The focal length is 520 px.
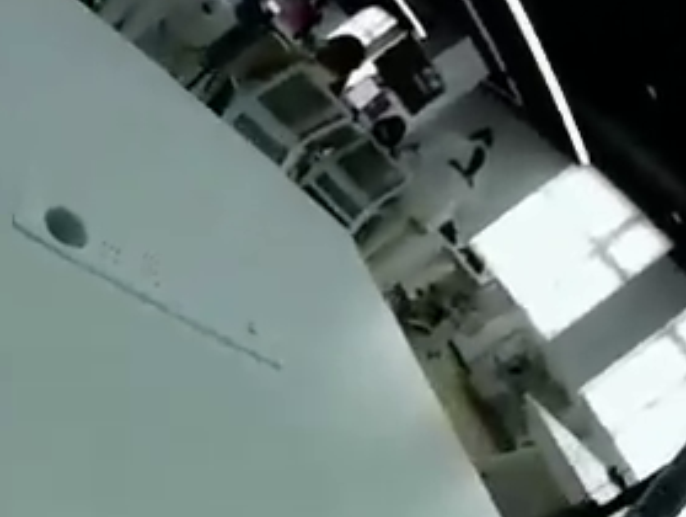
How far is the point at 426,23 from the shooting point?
6.347 meters

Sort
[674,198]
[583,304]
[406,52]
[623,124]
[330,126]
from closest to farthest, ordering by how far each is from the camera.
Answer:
[330,126] < [406,52] < [674,198] < [623,124] < [583,304]

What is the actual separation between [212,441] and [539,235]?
5.631m

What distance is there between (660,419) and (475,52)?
497.5cm

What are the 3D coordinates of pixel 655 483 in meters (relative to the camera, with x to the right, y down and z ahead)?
(0.508, 0.356, 0.681)

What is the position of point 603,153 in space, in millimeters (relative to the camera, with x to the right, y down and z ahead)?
(2760, -1231, 5089)

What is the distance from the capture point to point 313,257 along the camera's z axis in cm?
86.2

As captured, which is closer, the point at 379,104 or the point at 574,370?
the point at 379,104

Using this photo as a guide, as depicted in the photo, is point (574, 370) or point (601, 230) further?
point (601, 230)

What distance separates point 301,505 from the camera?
1.221ft

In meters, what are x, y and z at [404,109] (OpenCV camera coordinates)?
(0.427, -1.115, 3.757)

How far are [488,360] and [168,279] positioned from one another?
486.6cm

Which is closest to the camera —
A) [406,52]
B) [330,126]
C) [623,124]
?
[330,126]

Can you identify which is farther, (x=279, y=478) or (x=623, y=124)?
(x=623, y=124)

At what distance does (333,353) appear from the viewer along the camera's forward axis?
650 millimetres

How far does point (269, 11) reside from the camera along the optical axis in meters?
3.080

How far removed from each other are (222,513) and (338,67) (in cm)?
244.2

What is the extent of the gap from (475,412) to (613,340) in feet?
5.276

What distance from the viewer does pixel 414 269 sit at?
178.99 inches

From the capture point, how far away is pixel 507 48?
5691 millimetres

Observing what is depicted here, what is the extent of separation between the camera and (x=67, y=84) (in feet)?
1.722

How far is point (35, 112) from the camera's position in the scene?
1.413 ft

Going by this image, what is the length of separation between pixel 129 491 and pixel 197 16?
2.909 m
